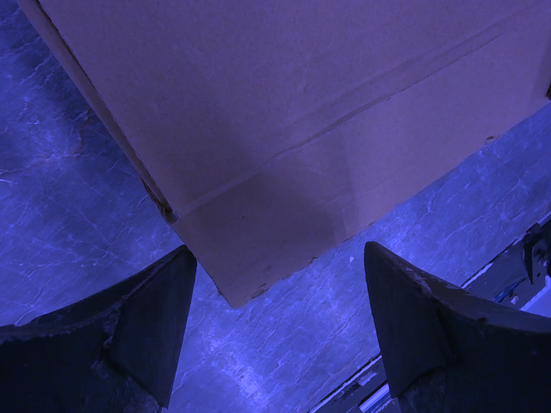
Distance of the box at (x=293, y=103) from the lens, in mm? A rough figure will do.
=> That's 127mm.
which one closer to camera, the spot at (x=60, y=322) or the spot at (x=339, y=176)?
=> The spot at (x=60, y=322) is closer.
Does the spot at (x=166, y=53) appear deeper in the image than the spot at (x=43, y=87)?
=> no
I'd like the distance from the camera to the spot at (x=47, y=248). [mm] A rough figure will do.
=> I'd say 169mm.
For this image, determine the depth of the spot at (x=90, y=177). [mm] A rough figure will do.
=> Estimated at 167mm.
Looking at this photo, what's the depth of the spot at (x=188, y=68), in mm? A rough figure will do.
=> About 107mm.
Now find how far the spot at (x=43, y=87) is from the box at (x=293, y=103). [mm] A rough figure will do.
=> Roughly 112mm in a straight line.
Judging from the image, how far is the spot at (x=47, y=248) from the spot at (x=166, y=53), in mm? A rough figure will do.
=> Looks like 127mm.
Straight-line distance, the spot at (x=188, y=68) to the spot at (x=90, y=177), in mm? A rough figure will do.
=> The distance is about 93mm.
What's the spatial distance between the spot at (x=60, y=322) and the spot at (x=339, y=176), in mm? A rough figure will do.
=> About 115mm, straight-line.
